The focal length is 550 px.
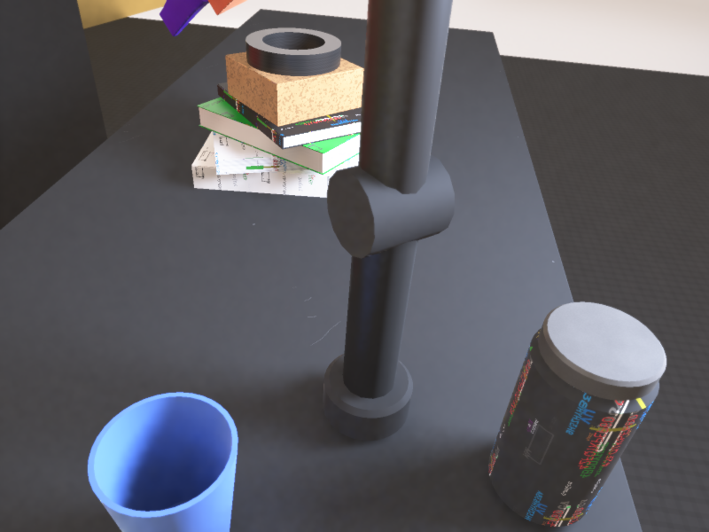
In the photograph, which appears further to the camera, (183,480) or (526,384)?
(183,480)

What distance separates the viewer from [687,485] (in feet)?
4.519

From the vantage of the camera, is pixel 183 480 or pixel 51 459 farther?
pixel 51 459

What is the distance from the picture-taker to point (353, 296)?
363 millimetres

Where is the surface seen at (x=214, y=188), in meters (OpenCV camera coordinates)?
(-0.179, -0.099, 0.705)

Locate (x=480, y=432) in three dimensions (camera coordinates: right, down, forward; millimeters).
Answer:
(99, 130, 433)

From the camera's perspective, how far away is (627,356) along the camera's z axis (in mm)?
304

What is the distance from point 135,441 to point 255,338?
0.184 meters

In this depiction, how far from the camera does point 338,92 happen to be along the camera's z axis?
0.674m

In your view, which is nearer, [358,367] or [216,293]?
[358,367]

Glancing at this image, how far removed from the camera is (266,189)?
2.307ft

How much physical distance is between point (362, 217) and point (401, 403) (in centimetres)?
16.7

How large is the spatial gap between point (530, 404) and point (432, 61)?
0.668 feet

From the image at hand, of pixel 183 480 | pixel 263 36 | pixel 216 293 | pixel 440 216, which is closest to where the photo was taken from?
pixel 440 216

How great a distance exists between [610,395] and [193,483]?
26.1cm

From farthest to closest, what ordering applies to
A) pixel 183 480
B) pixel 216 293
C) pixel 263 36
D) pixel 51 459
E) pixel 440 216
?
pixel 263 36, pixel 216 293, pixel 51 459, pixel 183 480, pixel 440 216

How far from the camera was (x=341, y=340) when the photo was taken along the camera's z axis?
504mm

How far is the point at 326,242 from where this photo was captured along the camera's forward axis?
0.627m

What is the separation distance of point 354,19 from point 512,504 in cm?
135.1

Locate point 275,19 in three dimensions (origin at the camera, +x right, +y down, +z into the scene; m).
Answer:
(-0.201, -0.623, 1.400)

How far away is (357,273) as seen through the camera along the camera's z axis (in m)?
0.349

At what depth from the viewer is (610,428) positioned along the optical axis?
0.305 metres

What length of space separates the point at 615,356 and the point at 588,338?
0.017m
